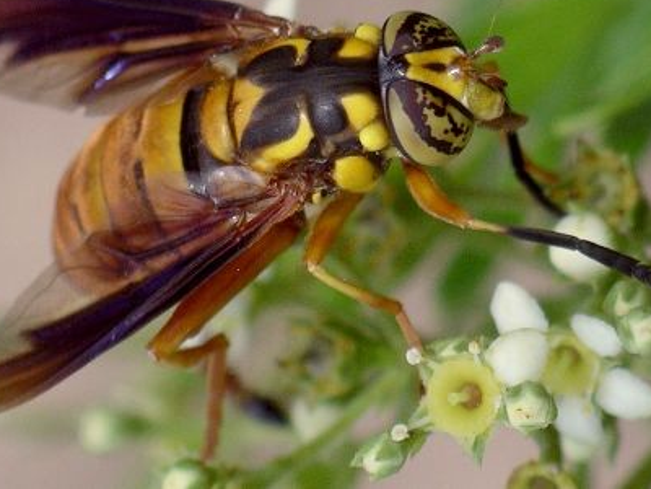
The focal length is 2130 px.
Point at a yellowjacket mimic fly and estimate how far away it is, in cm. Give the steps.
Position in the image: (214, 163)
Edge pixels: (57, 196), (506, 105)
Size in the image = √((506 − 57)² + (196 − 105)²) = 458 px
Physical size ≈ 1.4 cm
Depth = focal length × physical size ÷ size in the image = 2130 × 1.4 ÷ 458 = 6.5 cm
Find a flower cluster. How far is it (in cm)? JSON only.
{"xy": [529, 380], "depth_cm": 6.2}
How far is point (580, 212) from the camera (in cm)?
6.5
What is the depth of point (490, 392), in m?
0.063
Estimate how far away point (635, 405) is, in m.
0.062
